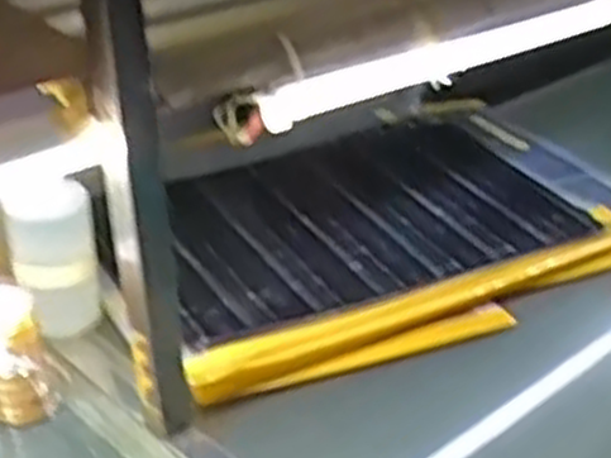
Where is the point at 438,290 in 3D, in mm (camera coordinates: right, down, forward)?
(143, 65, 1042)

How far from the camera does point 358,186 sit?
1.251 meters

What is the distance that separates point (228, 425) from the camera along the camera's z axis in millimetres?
894

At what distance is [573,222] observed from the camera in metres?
1.185

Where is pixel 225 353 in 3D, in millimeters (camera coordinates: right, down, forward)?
(-70, 115, 910)

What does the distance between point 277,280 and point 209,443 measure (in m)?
0.242

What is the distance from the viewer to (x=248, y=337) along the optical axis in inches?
37.35

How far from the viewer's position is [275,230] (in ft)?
3.774

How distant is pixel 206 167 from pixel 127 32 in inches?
23.44

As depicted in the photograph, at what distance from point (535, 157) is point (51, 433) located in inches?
31.07

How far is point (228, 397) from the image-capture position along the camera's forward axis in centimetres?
90.5

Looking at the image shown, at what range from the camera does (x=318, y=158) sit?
1314 mm

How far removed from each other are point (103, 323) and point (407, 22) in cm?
41.8

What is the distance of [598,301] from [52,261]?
1.770ft

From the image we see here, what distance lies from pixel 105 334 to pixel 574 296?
0.480 meters

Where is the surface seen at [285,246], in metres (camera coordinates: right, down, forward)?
(-0.019, 0.021, 1.121)

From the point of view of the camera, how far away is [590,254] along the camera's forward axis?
3.607ft

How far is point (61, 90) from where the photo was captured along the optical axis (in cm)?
76.4
